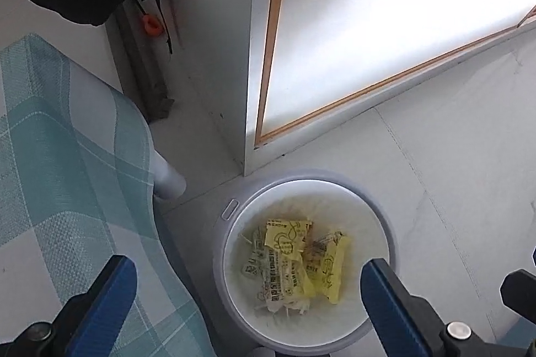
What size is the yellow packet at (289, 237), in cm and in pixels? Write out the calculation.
Physical size: about 6.4 cm
Edges: (266, 230), (305, 242)
Apparent size = sqrt((305 - 266)^2 + (242 - 230)^2) = 41 px
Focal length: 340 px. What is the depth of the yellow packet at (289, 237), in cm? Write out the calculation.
Distance from the camera = focal length * physical size / apparent size = 340 * 6.4 / 41 = 53.1 cm
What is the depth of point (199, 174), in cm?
60.9
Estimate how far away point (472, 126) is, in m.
0.630
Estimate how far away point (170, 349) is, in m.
0.198
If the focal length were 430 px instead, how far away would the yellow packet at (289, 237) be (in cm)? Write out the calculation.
Distance from the camera = focal length * physical size / apparent size = 430 * 6.4 / 41 = 67.1 cm
